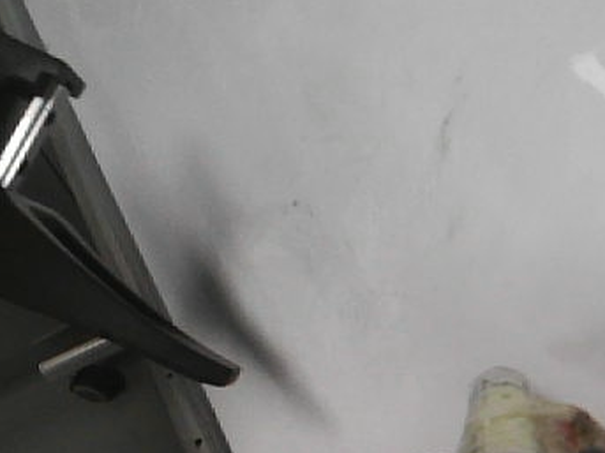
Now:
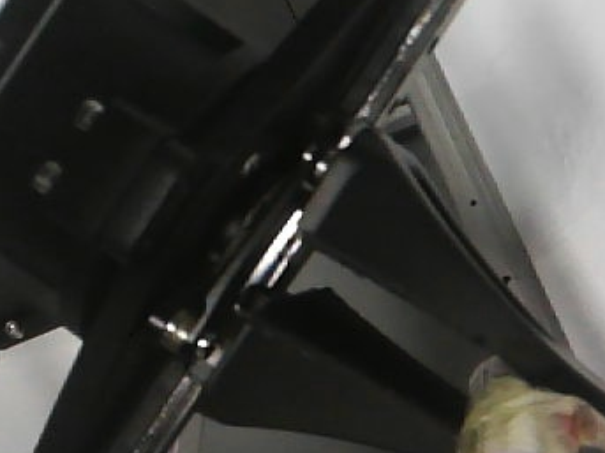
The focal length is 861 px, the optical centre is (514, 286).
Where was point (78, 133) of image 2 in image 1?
moved
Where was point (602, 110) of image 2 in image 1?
[265, 285]
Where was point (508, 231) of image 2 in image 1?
[202, 399]
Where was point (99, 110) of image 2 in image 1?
moved
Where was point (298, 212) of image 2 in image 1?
moved
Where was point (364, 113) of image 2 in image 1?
moved
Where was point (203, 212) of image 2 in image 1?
moved
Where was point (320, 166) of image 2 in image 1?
moved
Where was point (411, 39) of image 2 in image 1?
moved
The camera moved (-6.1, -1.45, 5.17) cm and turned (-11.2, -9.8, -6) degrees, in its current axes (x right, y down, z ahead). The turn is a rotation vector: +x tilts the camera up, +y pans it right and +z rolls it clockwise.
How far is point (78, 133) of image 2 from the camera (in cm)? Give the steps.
Same point in image 1: it moved, so can't triangulate
Depth ≈ 14.8 cm
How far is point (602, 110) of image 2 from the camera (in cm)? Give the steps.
Same point in image 1: (265, 285)
Lens distortion: small
With the camera's turn undone = (265, 285) rotated by (11.2, 9.8, 6) degrees = (425, 99)
Shift in x = 425 − 602 = -177 px
Pixels from centre = 425 − 514 = -89 px
Depth = (focal length × move right − pixels from centre × move ahead) ÷ shift = (861 × (-6.1) − (-89) × 5.17) ÷ (-177) = (-5252.1 − (-460.13)) ÷ (-177) = -4791.97 ÷ (-177) = 27.1 cm
